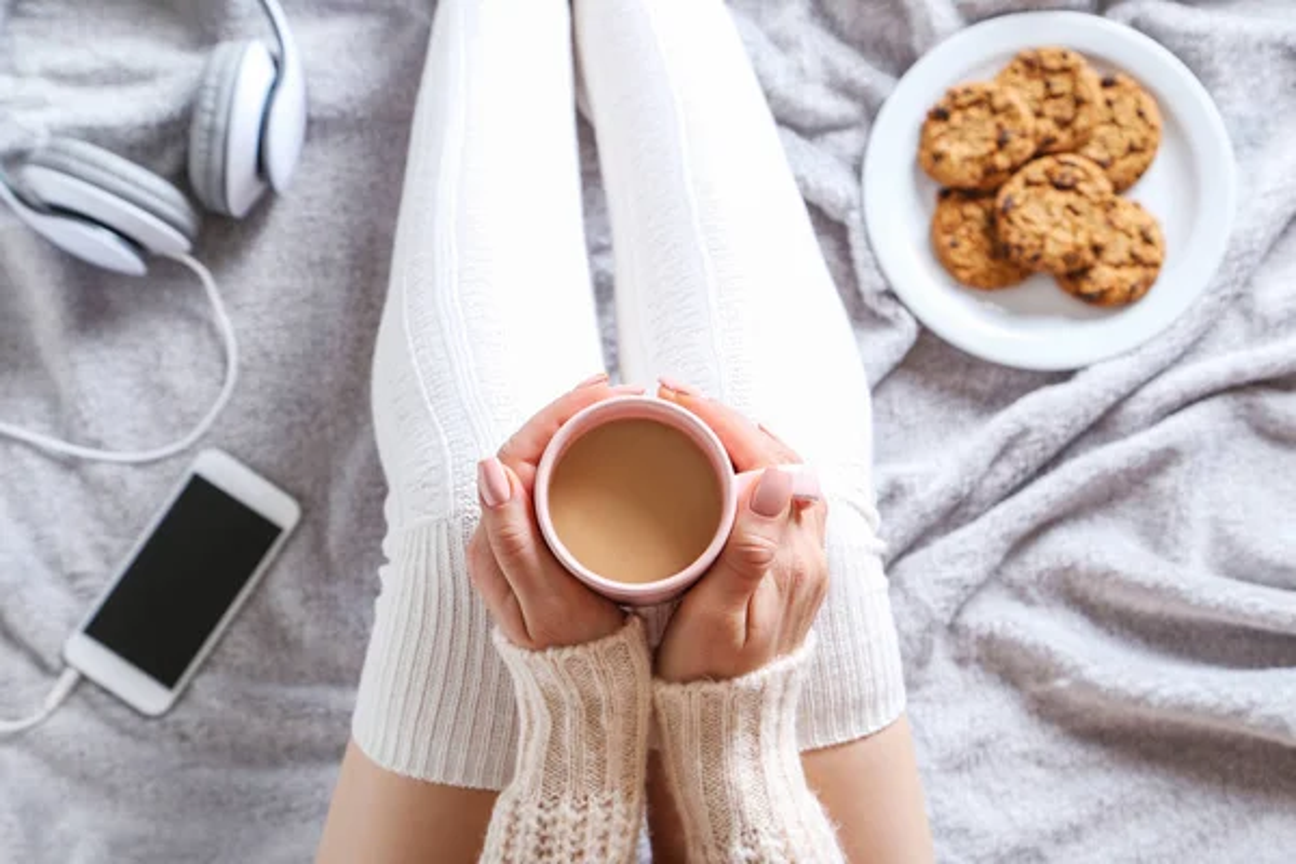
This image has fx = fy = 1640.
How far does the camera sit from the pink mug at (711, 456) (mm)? 599 millimeters
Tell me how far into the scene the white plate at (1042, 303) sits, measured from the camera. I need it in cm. 88.1 centimeters
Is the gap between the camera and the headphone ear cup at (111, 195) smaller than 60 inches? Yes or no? yes
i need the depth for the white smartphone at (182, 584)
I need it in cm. 86.1 centimeters
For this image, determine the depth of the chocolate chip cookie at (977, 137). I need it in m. 0.864 meters
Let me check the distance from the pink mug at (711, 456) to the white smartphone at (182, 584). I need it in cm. 38.1 centimeters
